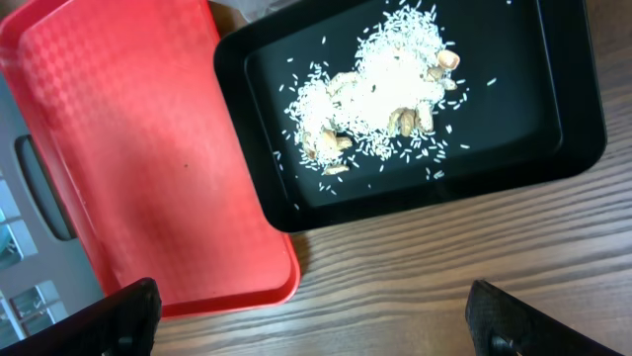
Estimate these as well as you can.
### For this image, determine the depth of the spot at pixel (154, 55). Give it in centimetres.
That's 34.2 centimetres.

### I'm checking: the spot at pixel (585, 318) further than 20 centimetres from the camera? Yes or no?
yes

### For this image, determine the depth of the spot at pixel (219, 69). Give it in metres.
0.286 metres or so.

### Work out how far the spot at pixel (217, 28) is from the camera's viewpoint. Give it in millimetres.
Depth: 313 millimetres.

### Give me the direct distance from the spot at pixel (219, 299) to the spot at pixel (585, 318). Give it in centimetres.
It comes to 37.7 centimetres.

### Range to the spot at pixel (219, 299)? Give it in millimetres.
I'd say 396 millimetres.

